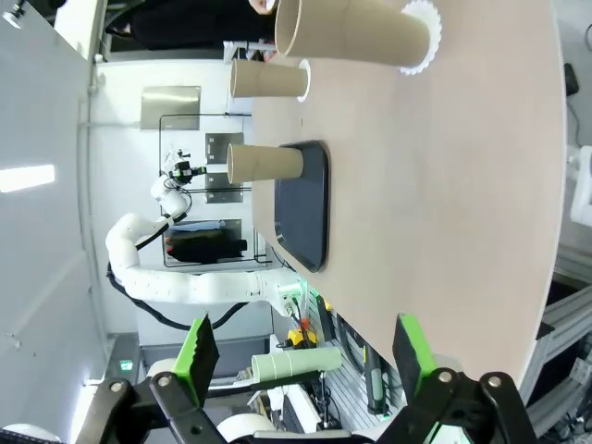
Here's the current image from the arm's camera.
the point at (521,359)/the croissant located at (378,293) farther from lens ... No croissant visible.
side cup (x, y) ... (351,31)
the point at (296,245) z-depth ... 0.803 m.
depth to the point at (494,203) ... 0.266 m.
